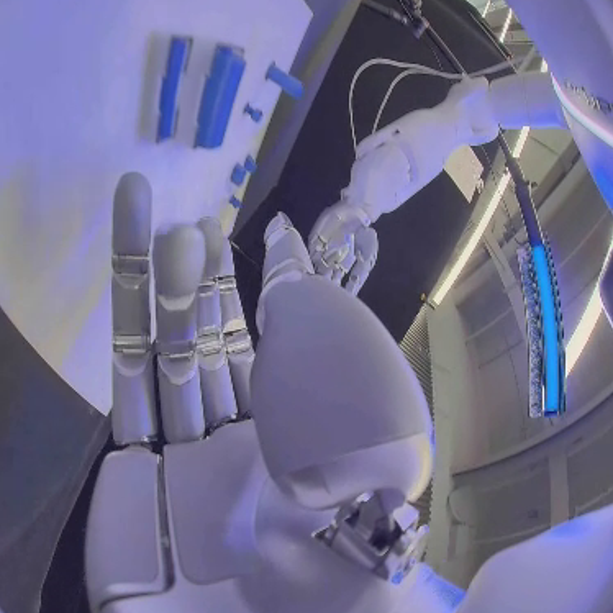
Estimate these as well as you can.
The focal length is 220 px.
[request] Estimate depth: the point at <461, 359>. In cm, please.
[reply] 238.7 cm
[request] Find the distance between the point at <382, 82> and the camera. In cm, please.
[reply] 65.5 cm
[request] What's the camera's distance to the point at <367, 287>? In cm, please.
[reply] 116.1 cm
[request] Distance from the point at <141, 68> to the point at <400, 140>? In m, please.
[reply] 0.393 m
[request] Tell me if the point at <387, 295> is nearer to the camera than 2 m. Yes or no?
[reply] yes
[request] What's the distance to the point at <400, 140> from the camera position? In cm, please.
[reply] 33.2 cm
